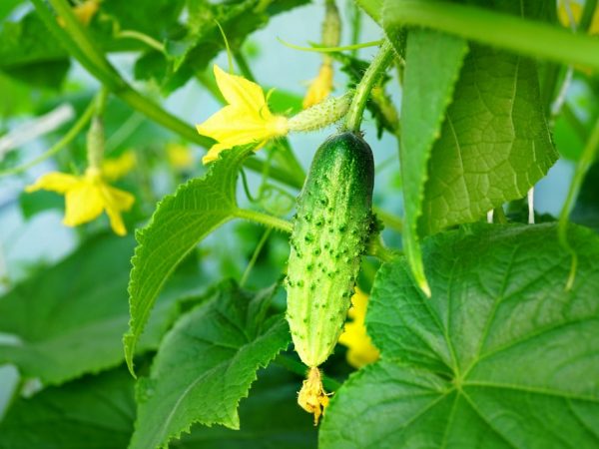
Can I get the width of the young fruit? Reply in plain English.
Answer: roughly 0.9 in
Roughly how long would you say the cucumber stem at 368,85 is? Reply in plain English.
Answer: I'd put the cucumber stem at 368,85 at 1.2 in.
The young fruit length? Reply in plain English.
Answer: Roughly 3.6 in.
